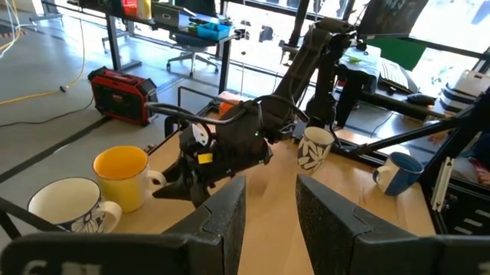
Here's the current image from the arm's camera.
which direction does the yellow-orange mug at 121,156 need to go to line up with the gripper, right or left as seen in the picture? right
What's the vertical direction in the image for the gripper to retreat from the white handle at 112,210? up
So, are my fingers currently right of the white handle at 112,210? Write 1 for yes and 0 for no. 1
